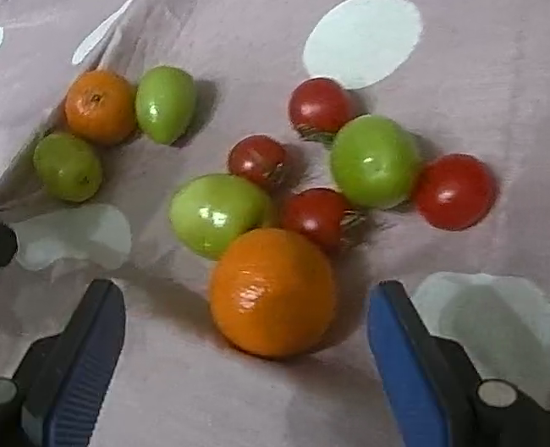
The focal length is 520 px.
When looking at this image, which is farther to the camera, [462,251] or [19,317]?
[19,317]

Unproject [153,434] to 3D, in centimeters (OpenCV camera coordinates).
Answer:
(-4.5, 8.2, 18.4)

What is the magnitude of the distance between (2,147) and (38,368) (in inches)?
10.99

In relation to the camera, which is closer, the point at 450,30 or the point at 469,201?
the point at 469,201

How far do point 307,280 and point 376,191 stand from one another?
4.1 cm

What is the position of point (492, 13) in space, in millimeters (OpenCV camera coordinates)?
(112, -103, 232)

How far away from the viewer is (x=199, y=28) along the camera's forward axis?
0.325 m

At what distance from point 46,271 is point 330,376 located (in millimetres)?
137

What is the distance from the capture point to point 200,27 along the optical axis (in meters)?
0.325

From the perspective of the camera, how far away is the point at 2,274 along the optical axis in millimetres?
239

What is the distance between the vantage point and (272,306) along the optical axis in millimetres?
173

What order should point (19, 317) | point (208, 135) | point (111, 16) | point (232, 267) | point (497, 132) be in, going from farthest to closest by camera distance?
point (111, 16), point (208, 135), point (19, 317), point (497, 132), point (232, 267)

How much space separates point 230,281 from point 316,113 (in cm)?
9.4

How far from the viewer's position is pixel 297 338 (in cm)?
17.6

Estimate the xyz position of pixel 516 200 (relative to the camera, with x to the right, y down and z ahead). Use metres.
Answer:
(0.091, -0.007, 0.181)

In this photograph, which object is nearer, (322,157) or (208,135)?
(322,157)

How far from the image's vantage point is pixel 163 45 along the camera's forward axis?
0.322m

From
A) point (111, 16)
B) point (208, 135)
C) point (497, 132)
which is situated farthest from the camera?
point (111, 16)

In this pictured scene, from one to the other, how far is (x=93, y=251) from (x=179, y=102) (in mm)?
91

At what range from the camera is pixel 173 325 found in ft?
0.614

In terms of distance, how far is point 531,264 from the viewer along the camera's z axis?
6.21 inches

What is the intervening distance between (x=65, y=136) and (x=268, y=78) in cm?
12.1

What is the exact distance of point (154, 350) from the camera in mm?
188
